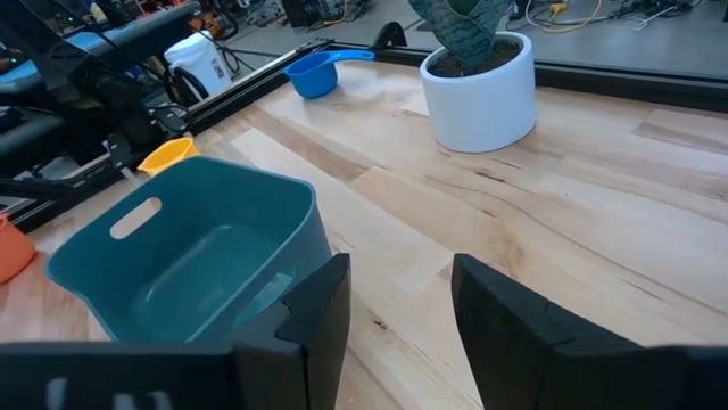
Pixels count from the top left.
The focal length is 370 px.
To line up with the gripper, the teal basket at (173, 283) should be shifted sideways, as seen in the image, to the right.
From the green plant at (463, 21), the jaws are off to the left as seen in the photo.
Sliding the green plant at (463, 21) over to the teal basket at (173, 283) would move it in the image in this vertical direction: down.
